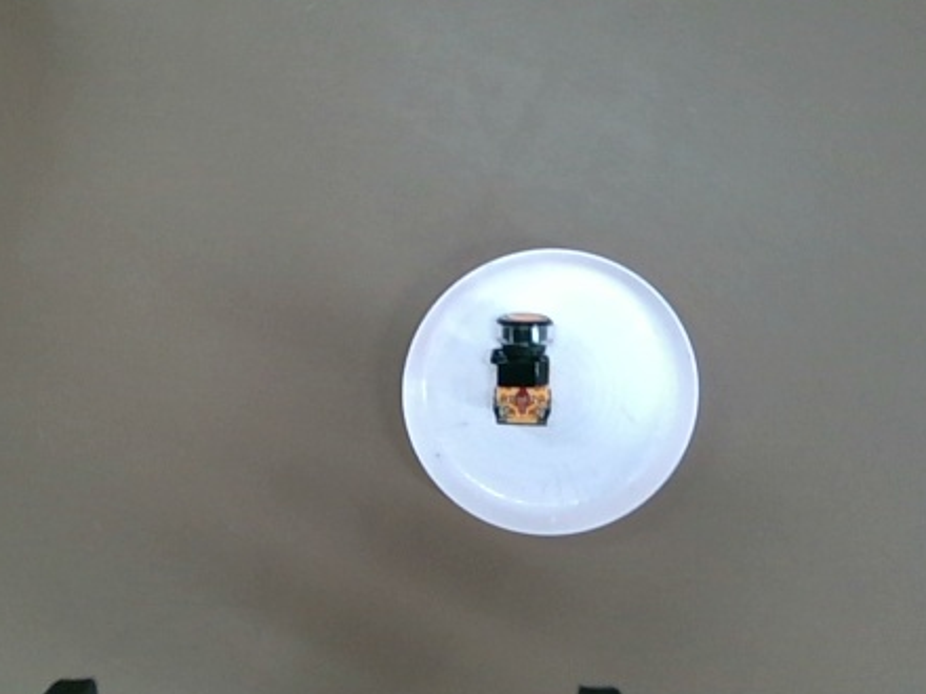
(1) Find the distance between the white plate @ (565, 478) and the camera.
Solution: The depth is 53.9 cm.
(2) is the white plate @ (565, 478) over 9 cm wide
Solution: yes
